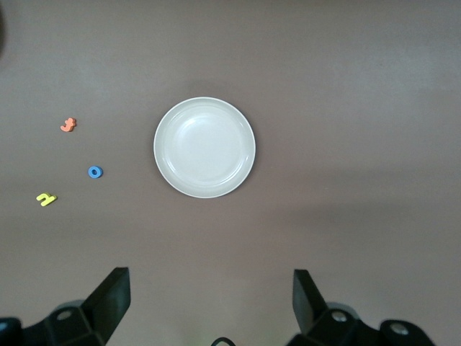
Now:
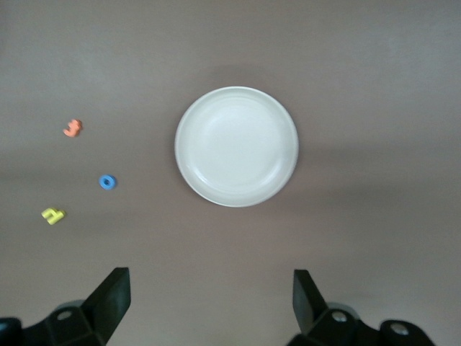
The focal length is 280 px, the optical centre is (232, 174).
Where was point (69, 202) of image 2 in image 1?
[61, 189]
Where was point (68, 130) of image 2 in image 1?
[65, 126]
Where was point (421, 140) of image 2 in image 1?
[361, 149]
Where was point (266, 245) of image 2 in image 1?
[230, 234]
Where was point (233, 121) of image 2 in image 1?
[204, 126]
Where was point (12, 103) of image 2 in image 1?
[18, 101]
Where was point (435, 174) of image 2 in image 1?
[373, 179]
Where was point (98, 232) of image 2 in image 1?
[84, 216]
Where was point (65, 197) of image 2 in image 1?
[58, 184]
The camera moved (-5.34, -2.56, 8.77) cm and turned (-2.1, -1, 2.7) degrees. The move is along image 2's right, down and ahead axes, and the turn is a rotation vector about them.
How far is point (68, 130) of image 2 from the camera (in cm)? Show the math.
Same point in image 1: (65, 126)
Lens distortion: small
Without the rotation = (65, 126) rotated by (2.1, 1, -2.7) degrees = (68, 124)
Disparity in y = 124 - 130 = -6 px, too small to triangulate
Estimated depth ≈ 47.0 cm
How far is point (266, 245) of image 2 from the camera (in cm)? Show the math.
Same point in image 1: (230, 234)
Lens distortion: small
Without the rotation = (230, 234) rotated by (2.1, 1, -2.7) degrees = (237, 223)
Disparity in x = 237 - 266 = -29 px
Pixels from centre = 237 - 232 = 5 px
Depth = (focal length * move right - pixels from centre * move ahead) / disparity = (280 * (-5.34) - 5 * 8.77) / (-29) = (-1495.2 - 43.85) / (-29) = -1539.05 / (-29) = 53.1 cm
